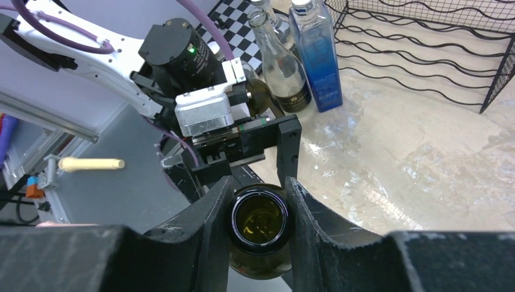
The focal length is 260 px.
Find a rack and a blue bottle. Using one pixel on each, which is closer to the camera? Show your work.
Rack: at (432, 45), depth ~ 59.4 cm
Blue bottle: at (310, 16), depth ~ 38.2 cm
Compare the depths: 38.2 < 59.4
Closer to the camera: blue bottle
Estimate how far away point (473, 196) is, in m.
0.486
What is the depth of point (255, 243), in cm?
10.9
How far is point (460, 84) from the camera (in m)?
0.549
